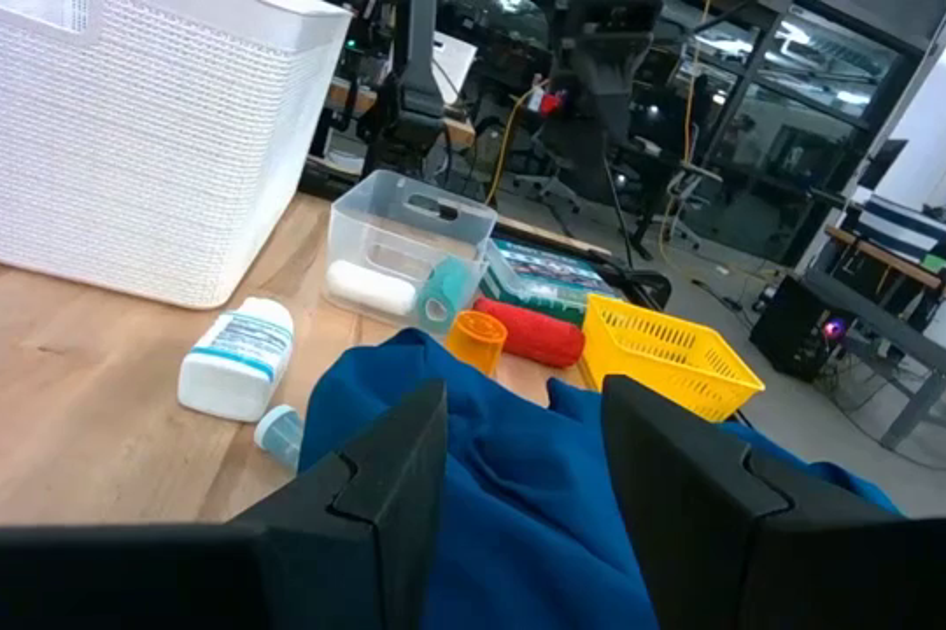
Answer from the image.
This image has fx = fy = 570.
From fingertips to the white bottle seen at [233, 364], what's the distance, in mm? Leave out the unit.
250
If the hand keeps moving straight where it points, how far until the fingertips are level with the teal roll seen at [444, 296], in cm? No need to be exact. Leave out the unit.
37
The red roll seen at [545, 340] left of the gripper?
No
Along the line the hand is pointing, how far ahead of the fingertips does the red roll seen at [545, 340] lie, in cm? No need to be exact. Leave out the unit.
38
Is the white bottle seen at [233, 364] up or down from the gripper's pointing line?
down
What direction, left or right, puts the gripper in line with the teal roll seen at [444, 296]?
left
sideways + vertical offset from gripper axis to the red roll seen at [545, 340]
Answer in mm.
right: 48, down: 146
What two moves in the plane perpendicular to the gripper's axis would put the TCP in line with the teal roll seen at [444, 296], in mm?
left: 42, down: 102
